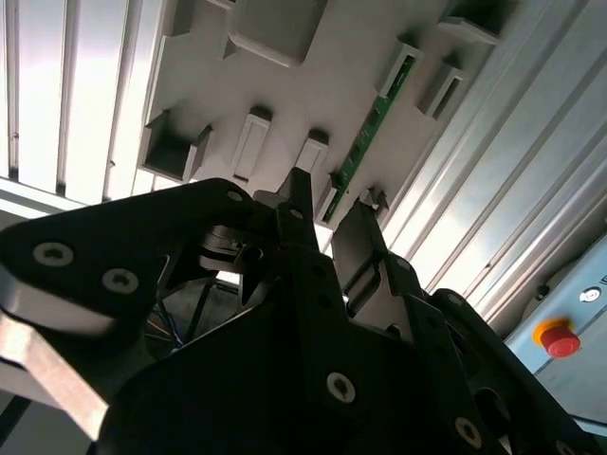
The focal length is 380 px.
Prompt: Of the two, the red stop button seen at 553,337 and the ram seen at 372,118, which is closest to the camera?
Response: The ram sits closer.

